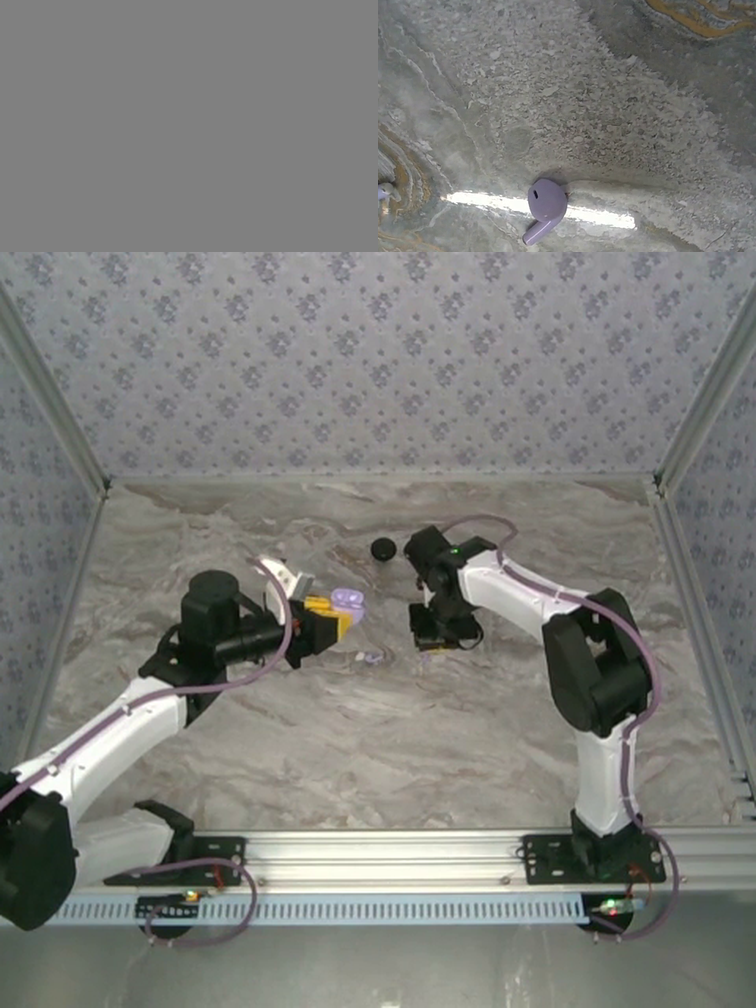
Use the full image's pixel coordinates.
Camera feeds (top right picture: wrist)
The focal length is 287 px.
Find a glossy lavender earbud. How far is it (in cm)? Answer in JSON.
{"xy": [545, 209], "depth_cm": 11.2}
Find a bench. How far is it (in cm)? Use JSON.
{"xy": [653, 98], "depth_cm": 9.9}
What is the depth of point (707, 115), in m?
0.098
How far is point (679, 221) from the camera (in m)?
0.116
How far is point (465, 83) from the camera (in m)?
0.106
